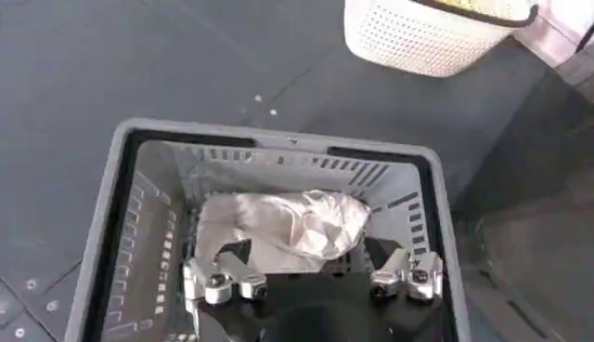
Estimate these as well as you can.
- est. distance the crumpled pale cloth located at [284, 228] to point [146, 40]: 41 cm
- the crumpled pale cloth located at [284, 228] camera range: 39 cm
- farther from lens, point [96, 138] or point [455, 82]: point [455, 82]
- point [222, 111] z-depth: 50 cm
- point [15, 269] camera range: 38 cm
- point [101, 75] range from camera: 49 cm
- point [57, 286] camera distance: 38 cm
